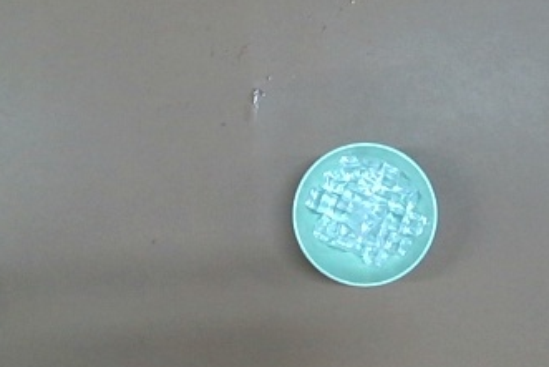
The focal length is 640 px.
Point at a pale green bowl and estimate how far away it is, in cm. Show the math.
Pixel: (340, 264)
Opposite edges: (292, 215), (437, 215)
Apparent span = 437 − 292 = 145 px
Physical span ≈ 13.7 cm
Distance from the camera = focal length × physical span ÷ apparent span = 640 × 13.7 ÷ 145 = 60.5 cm
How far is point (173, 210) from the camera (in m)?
0.665
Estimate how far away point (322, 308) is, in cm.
66.3
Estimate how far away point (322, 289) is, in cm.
66.1
